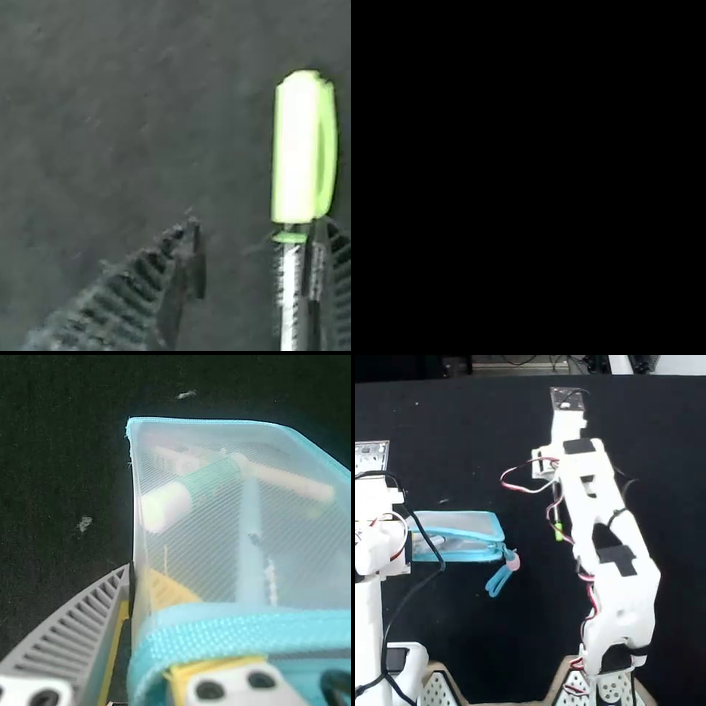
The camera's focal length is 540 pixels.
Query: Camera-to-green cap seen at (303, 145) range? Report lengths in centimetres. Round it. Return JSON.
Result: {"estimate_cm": 15}
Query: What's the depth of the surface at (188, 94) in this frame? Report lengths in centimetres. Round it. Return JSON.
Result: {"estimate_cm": 16}
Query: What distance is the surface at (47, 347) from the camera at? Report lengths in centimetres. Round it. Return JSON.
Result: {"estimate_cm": 9}
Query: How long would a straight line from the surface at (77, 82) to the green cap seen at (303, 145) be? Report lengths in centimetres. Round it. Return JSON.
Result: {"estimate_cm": 7}
